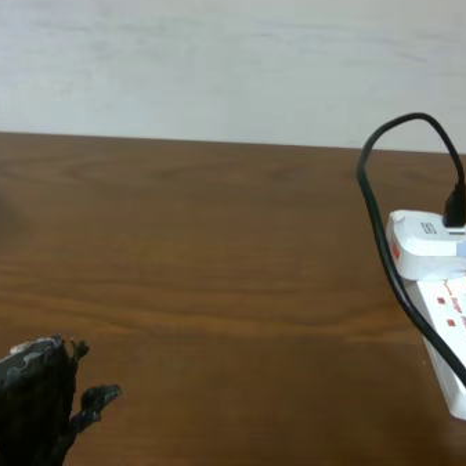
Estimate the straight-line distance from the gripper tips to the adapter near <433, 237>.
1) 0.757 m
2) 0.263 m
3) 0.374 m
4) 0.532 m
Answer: 2
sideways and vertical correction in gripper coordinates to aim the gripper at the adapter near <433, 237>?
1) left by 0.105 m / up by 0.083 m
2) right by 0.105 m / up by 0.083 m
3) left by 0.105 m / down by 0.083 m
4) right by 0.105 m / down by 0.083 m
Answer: 4
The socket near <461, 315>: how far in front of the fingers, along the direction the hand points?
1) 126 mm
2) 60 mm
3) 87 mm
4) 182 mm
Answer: 4
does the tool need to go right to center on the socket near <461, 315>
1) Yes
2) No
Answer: 1
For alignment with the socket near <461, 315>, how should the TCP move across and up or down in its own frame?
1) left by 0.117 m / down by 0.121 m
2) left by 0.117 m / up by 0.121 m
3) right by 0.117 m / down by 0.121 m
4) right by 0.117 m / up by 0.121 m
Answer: 3
